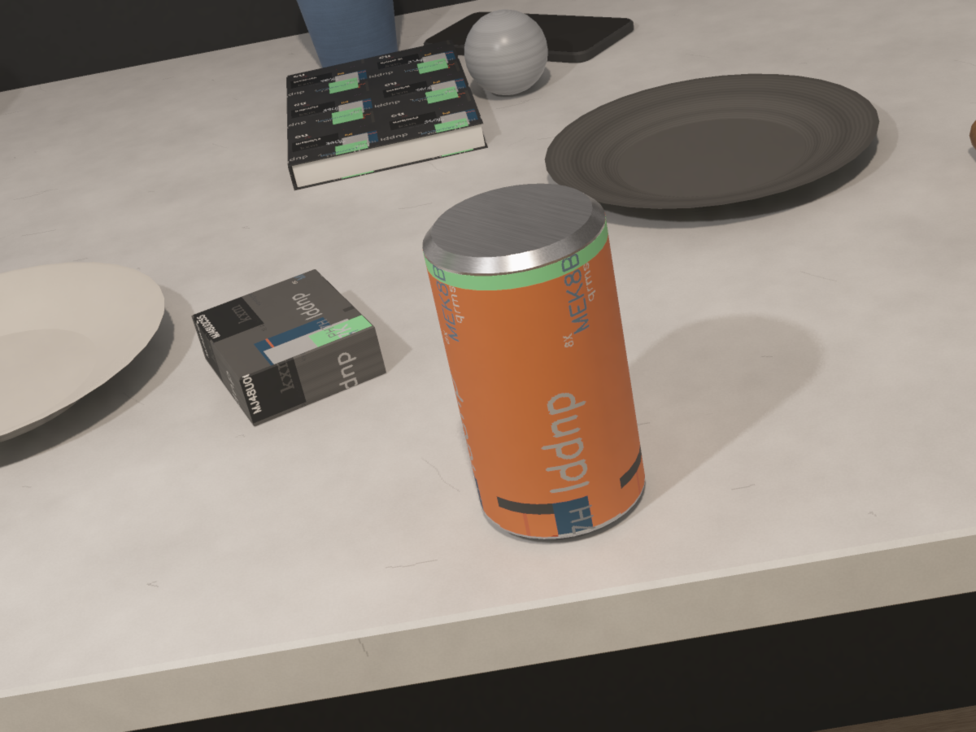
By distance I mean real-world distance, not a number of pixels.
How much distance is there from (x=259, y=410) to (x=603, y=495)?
0.630 ft

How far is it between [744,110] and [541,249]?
0.415 meters

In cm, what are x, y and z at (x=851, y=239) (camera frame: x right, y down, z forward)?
(18.1, -6.3, 69.4)

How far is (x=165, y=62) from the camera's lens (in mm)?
1182

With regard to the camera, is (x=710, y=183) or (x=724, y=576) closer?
(x=724, y=576)

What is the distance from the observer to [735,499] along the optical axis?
1.747ft

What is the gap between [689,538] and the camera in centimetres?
51.8

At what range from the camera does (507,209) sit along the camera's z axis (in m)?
0.501

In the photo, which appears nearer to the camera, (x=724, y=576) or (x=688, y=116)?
(x=724, y=576)

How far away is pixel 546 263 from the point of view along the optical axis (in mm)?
468

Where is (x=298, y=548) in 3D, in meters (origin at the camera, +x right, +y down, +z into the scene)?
(-0.076, 0.073, 0.557)

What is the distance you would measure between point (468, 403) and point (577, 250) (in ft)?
0.246

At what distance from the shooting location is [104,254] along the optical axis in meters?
0.849

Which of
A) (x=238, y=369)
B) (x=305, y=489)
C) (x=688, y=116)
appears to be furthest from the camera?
(x=688, y=116)

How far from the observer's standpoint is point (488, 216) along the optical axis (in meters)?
0.499

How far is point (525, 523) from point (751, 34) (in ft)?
1.849

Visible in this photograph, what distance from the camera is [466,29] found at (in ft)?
3.541
